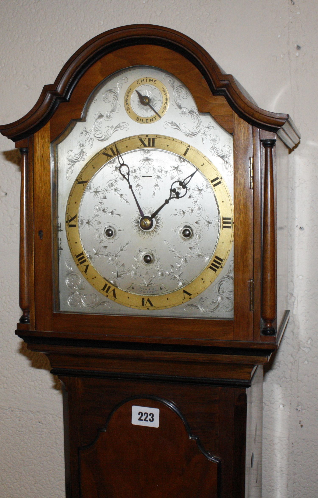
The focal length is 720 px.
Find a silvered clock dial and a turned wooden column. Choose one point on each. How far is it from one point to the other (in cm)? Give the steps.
Silvered clock dial: at (145, 203), depth ≈ 106.8 cm
Turned wooden column: at (268, 242), depth ≈ 100.4 cm
Offset in the image plane ≈ 18.1 cm
Depth offset = 106.8 − 100.4 = 6.4 cm
Total distance = √(offset in the image plane² + depth offset²) = √(18.1² + 6.4²) = 19.2 cm
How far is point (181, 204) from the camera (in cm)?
105.3
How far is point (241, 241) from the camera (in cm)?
102.0
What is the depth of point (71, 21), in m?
1.34
